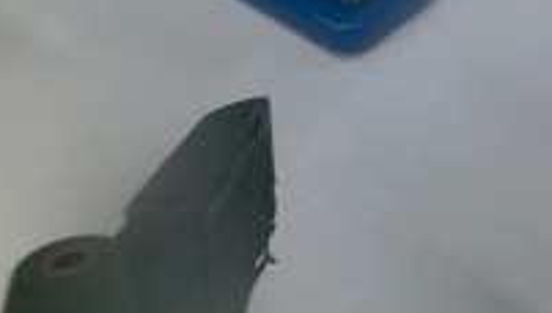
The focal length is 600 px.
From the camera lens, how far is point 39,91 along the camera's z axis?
0.218 m

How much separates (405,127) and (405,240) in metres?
0.037

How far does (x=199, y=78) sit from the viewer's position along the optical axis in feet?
0.674

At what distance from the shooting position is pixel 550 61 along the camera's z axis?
0.177m

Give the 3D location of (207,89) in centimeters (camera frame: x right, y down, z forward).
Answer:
(-2.1, -2.2, 20.1)

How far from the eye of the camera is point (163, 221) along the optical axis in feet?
0.232

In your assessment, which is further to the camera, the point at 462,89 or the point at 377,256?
the point at 462,89

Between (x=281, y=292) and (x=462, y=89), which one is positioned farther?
(x=462, y=89)

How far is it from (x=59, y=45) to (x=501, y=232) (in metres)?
0.169

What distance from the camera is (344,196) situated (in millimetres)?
165

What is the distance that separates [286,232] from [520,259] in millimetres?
61

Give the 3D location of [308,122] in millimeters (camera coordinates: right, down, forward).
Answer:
(10, -11, 184)

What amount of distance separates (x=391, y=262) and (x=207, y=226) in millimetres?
89

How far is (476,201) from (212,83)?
9.5cm

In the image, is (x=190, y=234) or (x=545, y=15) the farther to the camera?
(x=545, y=15)

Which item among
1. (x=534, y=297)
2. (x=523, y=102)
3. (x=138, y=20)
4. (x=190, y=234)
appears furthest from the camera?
(x=138, y=20)

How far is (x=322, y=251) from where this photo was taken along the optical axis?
15.7 cm

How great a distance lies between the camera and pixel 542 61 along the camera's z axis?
17.8 centimetres

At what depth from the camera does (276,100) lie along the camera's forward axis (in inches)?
7.57

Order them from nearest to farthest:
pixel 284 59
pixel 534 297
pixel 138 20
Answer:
pixel 534 297 → pixel 284 59 → pixel 138 20

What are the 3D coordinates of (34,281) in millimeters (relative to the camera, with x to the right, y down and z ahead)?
(-24, 12, 67)

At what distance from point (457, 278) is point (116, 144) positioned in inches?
4.36

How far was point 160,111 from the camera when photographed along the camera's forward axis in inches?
7.86
